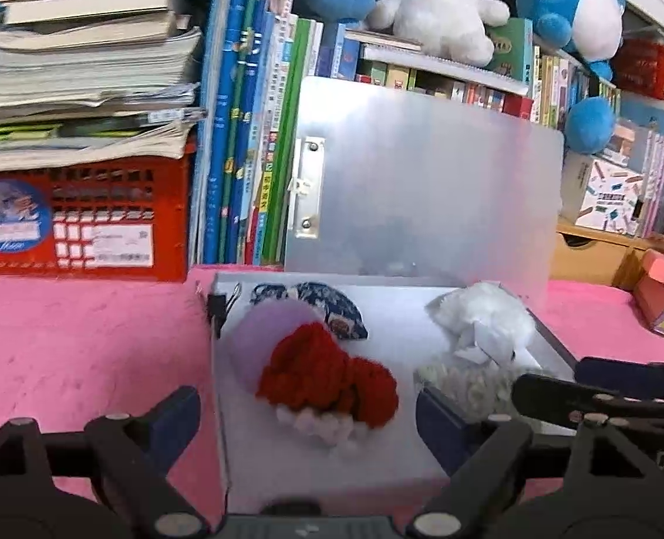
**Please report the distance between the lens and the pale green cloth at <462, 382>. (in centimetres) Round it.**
~27 cm.

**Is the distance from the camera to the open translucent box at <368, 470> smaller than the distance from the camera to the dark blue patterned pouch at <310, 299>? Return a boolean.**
True

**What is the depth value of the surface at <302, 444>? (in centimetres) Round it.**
~25 cm.

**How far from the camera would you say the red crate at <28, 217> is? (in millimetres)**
~348 mm.

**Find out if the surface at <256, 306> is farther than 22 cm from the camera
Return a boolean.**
True

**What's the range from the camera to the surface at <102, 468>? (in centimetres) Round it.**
~7 cm.

